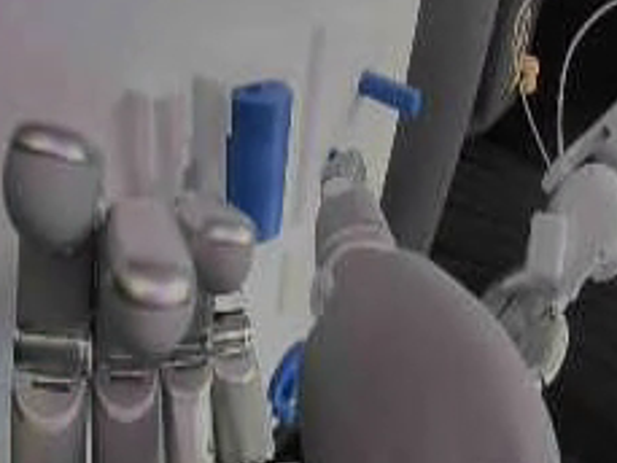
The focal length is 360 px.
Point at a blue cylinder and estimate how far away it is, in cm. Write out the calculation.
Position in the image: (260, 157)
Endpoints: (228, 158), (288, 162)
Apparent size = √((288 - 228)² + (162 - 158)²) = 60 px
Real size ≈ 2.7 cm
Distance from the camera = focal length · real size / apparent size = 360 · 2.7 / 60 = 16.2 cm
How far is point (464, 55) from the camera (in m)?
0.460
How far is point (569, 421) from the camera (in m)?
0.887
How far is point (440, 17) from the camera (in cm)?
33.9
